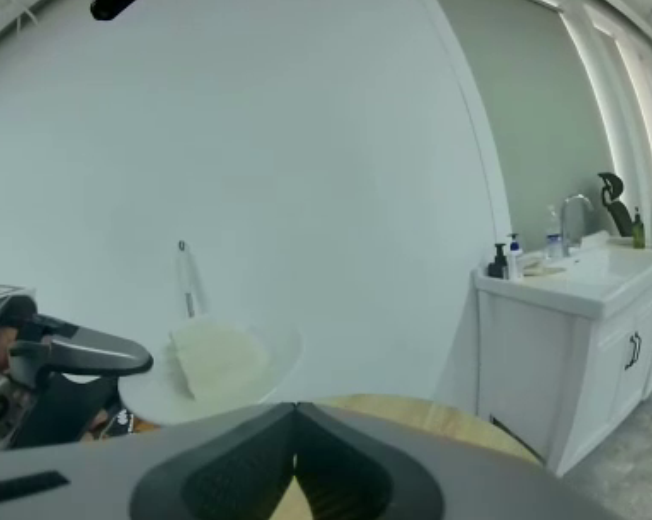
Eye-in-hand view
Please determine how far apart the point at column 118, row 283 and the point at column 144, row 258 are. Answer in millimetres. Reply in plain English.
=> It's about 145 mm.
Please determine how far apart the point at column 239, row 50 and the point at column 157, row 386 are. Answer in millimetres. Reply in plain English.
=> It's about 1066 mm.
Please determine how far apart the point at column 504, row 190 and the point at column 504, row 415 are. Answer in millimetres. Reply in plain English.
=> It's about 879 mm.
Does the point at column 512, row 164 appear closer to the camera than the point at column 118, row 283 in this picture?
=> No
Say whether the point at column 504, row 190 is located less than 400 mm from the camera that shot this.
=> No
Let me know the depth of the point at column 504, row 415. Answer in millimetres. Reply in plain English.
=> About 798 mm.
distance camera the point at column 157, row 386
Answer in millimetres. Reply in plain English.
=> 148 mm, roughly.
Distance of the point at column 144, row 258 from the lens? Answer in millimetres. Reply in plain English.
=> 756 mm, roughly.
